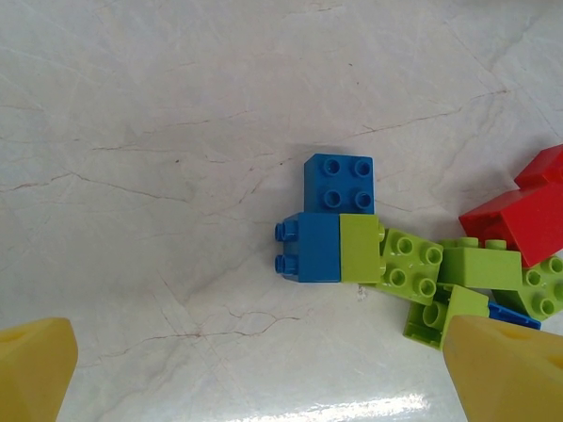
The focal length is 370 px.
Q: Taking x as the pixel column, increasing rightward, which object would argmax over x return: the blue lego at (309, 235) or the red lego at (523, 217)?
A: The red lego.
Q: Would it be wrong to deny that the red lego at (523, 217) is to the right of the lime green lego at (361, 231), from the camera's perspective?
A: Yes.
